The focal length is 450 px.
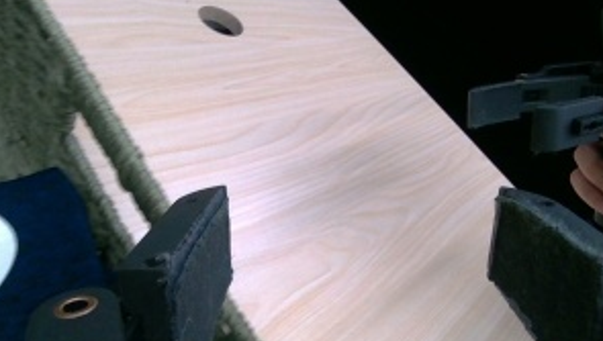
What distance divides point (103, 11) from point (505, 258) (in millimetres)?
418

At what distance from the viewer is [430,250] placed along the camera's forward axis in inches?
15.96

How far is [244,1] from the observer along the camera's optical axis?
1.781 feet

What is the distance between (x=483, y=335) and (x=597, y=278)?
0.342m

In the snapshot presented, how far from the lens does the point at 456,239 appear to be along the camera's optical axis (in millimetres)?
434

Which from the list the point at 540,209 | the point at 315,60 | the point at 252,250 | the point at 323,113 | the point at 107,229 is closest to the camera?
the point at 540,209

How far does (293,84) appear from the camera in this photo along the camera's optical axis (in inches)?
18.66

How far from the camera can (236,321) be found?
149 mm

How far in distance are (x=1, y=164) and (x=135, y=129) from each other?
92 millimetres

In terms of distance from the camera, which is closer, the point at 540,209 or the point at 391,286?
the point at 540,209

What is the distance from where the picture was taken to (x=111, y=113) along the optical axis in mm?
182

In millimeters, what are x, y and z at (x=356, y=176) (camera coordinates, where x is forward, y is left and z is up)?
(425, -54, -6)

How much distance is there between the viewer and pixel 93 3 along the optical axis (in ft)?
1.347

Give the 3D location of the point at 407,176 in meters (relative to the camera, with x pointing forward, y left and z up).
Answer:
(0.464, -0.113, -0.007)

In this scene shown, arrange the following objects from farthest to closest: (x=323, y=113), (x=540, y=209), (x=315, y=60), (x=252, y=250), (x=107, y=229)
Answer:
(x=315, y=60) > (x=323, y=113) > (x=252, y=250) > (x=107, y=229) > (x=540, y=209)

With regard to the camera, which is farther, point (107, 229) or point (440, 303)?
point (440, 303)

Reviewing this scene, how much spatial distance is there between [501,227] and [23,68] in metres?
0.243

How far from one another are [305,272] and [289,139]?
5.41 inches

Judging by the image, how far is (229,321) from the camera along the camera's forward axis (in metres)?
0.150

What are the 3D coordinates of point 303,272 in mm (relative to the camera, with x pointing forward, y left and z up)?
(325, -2, -76)

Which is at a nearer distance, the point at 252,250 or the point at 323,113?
the point at 252,250

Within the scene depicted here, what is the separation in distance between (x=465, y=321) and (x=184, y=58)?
1.129 feet

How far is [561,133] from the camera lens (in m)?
0.222
